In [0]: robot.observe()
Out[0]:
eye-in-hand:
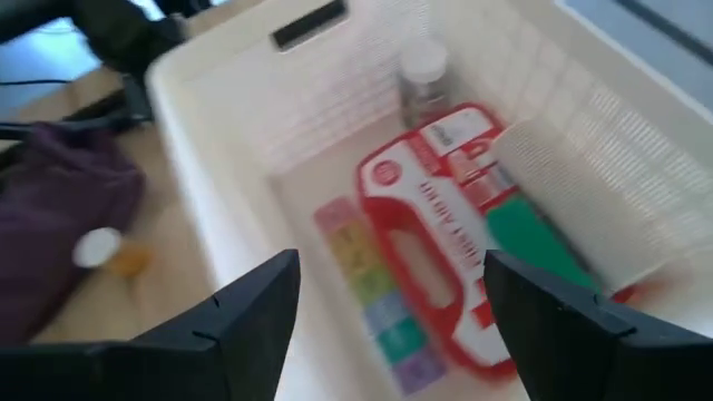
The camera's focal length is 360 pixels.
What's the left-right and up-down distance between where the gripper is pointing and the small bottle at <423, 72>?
0.054 metres to the right and 0.045 metres up
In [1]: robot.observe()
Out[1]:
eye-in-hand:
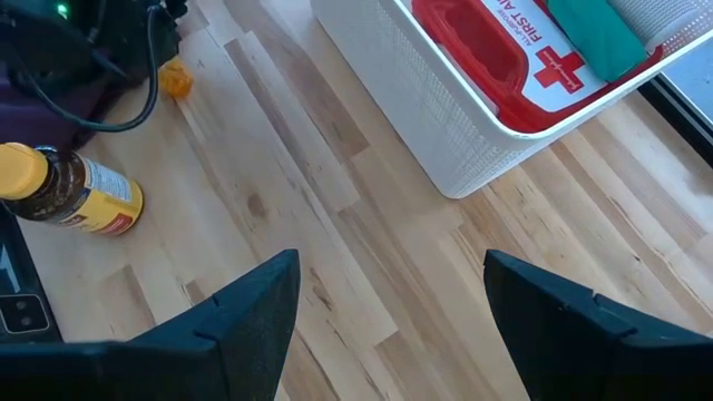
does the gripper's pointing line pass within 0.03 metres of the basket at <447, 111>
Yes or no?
no
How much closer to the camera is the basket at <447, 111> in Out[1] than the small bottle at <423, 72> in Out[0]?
0.137 metres
